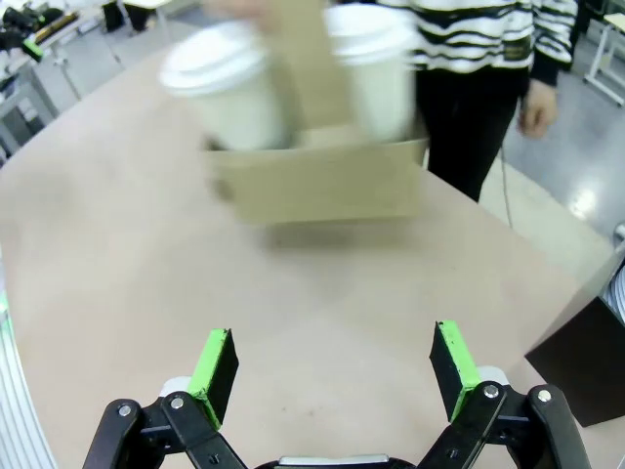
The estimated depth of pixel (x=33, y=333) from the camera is 381 mm.
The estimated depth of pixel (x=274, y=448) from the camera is 288 mm.
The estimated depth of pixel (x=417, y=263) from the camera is 377 mm.
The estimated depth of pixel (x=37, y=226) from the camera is 495 mm.
